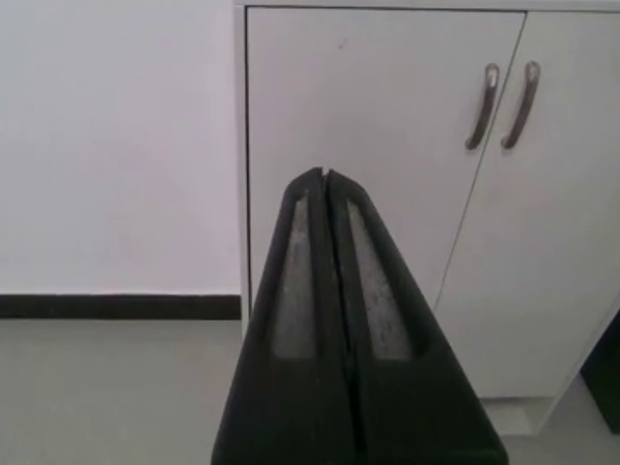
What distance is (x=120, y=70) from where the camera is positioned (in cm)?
69.1

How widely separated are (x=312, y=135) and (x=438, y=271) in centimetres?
23.7

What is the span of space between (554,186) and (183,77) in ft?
1.487

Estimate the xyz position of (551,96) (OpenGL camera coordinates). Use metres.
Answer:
(0.206, 0.117, -0.488)

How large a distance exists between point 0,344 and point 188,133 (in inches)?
20.81

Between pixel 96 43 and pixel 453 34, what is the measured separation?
0.445 metres

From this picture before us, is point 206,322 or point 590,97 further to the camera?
point 206,322

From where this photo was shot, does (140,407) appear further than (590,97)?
Yes

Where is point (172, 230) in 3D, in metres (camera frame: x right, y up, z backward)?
(-0.218, 0.003, -0.878)

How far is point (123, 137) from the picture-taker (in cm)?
75.4

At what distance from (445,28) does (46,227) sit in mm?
682

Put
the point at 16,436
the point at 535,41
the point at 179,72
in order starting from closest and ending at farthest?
1. the point at 535,41
2. the point at 179,72
3. the point at 16,436

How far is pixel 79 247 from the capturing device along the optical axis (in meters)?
0.886

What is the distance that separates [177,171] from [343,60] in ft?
1.376

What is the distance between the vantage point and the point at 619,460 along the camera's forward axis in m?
0.917

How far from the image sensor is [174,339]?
0.978 metres

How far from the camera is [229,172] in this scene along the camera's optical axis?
31.63 inches

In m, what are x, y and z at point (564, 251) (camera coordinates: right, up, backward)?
(0.274, -0.020, -0.620)

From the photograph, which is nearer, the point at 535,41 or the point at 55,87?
the point at 535,41

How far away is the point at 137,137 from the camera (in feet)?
2.480

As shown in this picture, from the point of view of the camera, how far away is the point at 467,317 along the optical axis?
2.272 ft

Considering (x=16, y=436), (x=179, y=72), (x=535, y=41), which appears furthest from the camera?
(x=16, y=436)

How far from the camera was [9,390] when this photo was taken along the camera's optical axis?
896 millimetres
